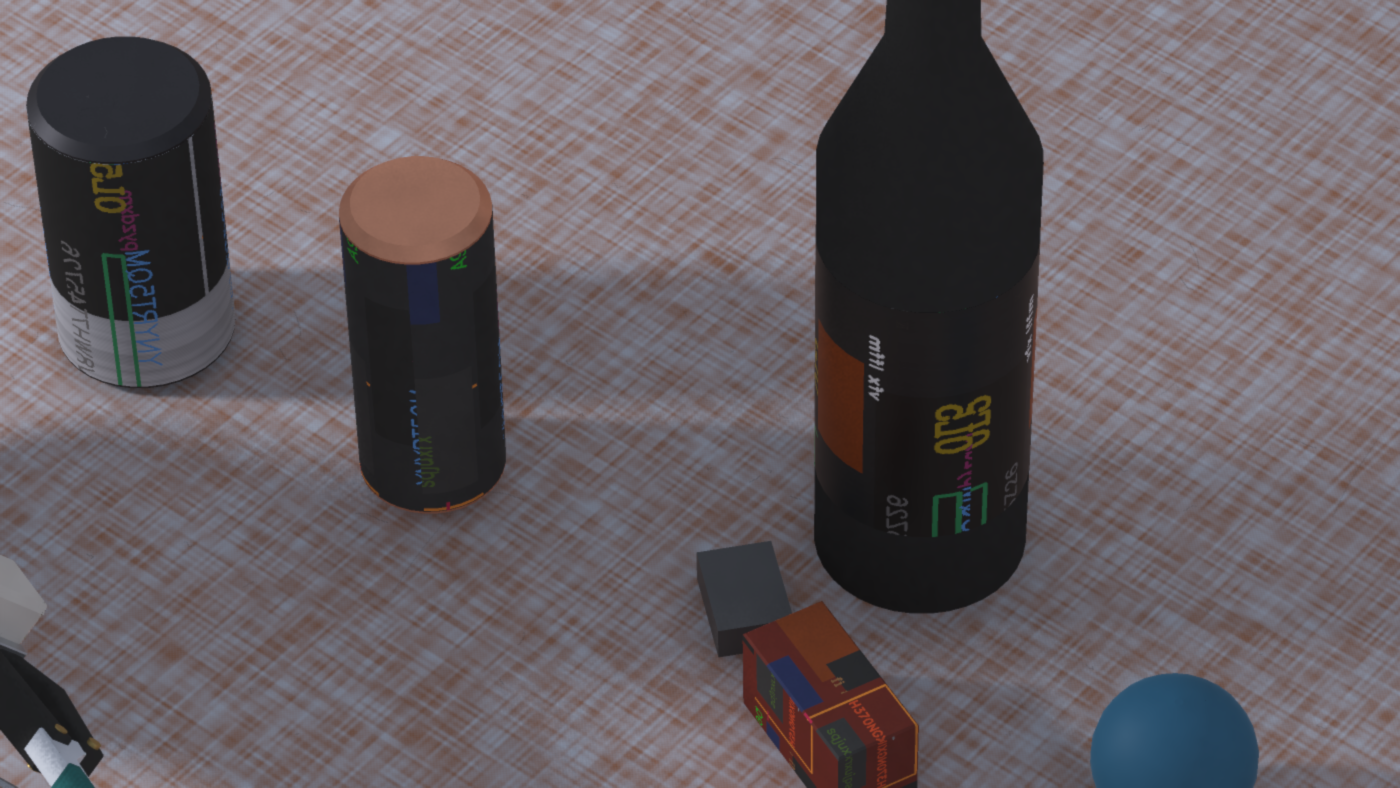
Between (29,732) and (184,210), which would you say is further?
(184,210)

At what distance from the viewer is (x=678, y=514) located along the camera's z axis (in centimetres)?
191.0

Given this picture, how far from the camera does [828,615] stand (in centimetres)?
182.5

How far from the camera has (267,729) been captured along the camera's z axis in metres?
1.84

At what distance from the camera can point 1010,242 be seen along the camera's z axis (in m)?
1.76

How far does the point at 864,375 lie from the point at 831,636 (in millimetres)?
92

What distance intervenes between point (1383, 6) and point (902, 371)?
0.40 m

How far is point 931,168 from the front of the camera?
173.3cm

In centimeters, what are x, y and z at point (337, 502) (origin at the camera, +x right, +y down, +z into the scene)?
(-13.1, 3.9, 191.6)

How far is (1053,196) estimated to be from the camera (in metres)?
2.02

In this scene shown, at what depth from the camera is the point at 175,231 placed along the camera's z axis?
1.90m

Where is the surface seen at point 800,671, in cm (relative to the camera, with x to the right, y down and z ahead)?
(3.4, 9.4, 180.7)

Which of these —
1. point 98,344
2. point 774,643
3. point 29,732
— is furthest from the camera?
point 98,344

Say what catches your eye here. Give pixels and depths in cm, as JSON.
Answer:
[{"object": "box", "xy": [827, 704], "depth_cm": 179.7}]

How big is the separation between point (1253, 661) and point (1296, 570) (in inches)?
1.84

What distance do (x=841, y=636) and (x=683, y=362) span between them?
0.18m

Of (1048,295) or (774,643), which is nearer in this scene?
(774,643)

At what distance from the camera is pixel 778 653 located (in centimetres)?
181.3
